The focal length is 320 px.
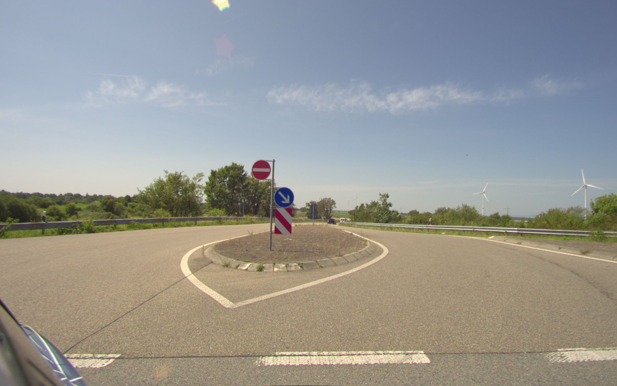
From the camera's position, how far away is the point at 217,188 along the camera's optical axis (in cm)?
4306

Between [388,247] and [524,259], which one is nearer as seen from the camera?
[524,259]

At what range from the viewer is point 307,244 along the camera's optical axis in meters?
10.9

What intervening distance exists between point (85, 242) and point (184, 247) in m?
4.51

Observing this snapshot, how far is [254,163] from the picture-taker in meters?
9.52

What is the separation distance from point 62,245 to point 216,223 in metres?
19.2

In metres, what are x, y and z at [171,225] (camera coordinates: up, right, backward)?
(-2.31, -9.38, -22.78)

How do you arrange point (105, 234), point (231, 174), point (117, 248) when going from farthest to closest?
point (231, 174), point (105, 234), point (117, 248)

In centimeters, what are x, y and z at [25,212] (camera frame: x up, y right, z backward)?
(-450, -6161, -7096)

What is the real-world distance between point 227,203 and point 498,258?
129 ft

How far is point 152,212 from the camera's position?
3037 cm

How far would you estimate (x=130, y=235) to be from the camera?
15.5 metres

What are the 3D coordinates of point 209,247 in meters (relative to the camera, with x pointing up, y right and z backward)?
(-1.90, -3.36, -11.39)

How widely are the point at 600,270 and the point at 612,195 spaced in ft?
260

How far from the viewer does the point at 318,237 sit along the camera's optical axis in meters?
13.5

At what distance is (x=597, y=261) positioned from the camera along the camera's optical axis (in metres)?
8.69

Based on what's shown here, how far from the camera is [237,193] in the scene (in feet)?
149

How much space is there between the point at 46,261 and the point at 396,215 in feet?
143

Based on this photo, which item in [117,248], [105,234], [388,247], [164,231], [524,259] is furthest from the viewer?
[164,231]

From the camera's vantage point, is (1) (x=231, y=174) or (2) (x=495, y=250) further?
(1) (x=231, y=174)

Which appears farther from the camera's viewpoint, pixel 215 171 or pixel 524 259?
pixel 215 171

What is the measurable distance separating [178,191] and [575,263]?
29932 mm

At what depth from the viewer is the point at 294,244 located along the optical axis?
11.1m
